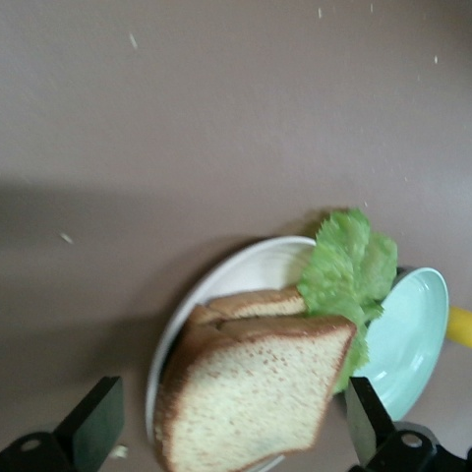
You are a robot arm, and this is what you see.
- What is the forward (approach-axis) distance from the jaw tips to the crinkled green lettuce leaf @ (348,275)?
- 151 millimetres in the pointing direction.
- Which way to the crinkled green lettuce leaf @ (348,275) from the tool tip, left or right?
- Right.
